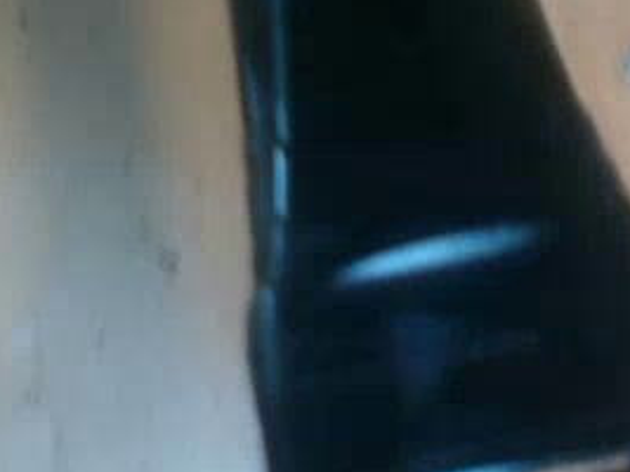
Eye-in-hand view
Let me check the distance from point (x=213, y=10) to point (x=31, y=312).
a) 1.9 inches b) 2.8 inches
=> b) 2.8 inches
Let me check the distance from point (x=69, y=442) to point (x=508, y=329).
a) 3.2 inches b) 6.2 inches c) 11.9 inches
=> b) 6.2 inches
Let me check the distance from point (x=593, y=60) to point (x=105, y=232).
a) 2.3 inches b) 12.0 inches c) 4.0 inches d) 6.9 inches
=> c) 4.0 inches
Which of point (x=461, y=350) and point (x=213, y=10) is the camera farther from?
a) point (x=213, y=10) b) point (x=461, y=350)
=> a) point (x=213, y=10)
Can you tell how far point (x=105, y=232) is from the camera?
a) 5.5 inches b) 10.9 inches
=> b) 10.9 inches
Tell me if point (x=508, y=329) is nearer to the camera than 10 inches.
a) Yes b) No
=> a) Yes
